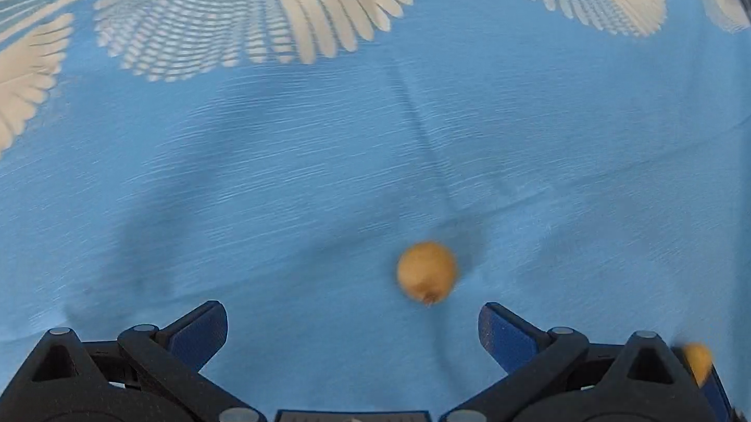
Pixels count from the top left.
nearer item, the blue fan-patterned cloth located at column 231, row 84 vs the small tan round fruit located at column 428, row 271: the small tan round fruit
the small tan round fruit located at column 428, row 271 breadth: 2.6 centimeters
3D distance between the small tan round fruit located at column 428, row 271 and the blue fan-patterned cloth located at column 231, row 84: 13.6 centimeters
